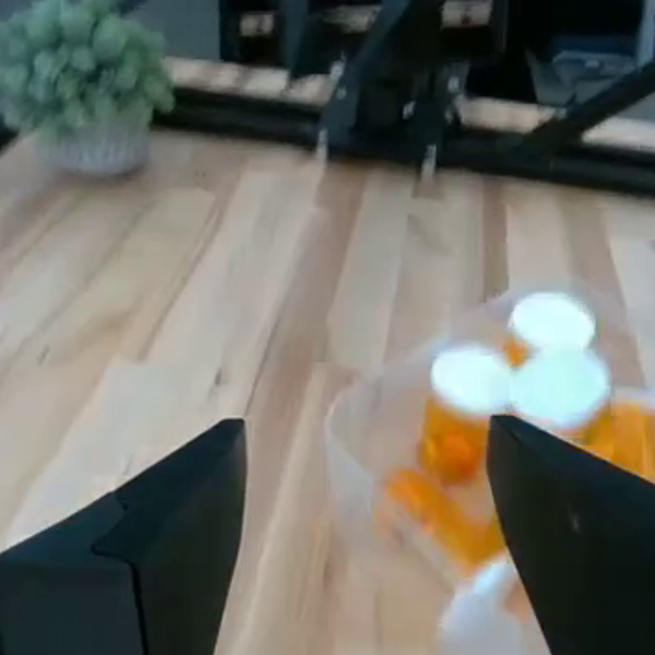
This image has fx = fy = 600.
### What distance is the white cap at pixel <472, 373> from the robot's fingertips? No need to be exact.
I'd put it at 208 millimeters.

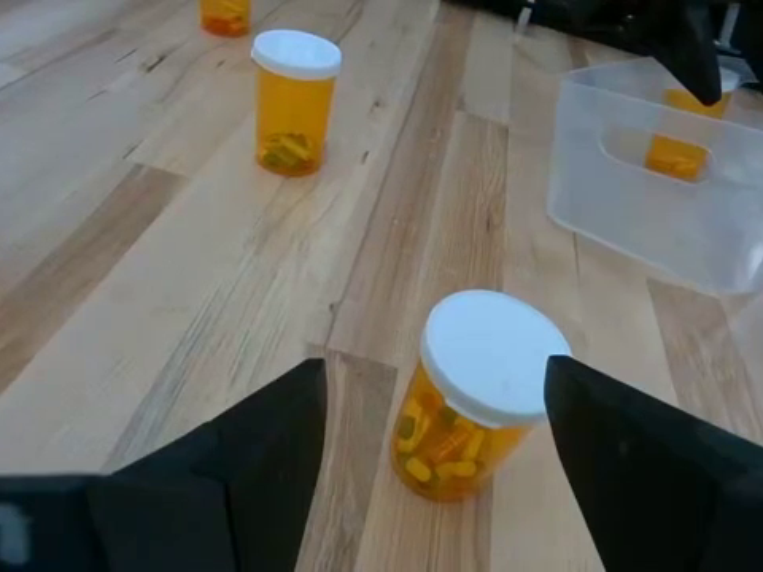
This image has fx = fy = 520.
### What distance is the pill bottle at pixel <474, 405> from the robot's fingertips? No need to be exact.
I'd put it at 36 millimeters.

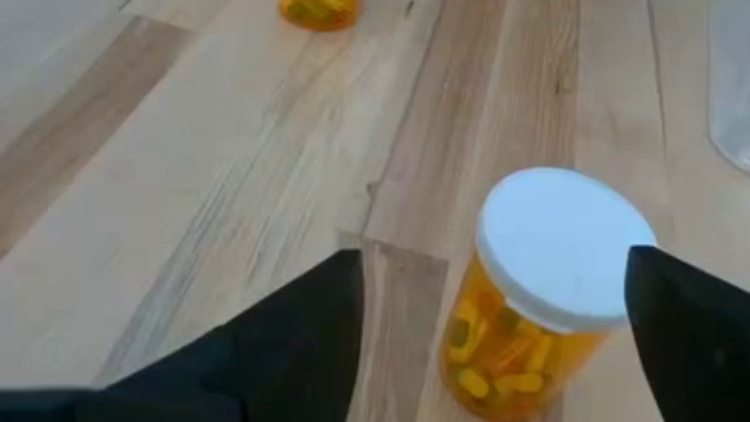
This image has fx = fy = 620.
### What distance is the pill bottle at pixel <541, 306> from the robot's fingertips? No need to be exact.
I'd put it at 36 millimeters.

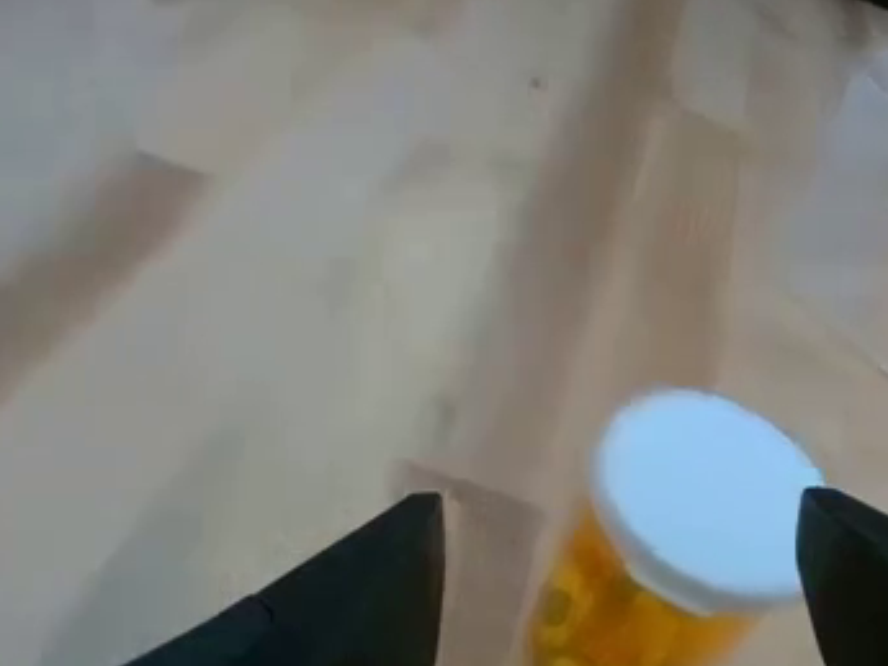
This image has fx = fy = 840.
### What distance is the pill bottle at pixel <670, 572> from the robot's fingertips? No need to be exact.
I'd put it at 35 millimeters.

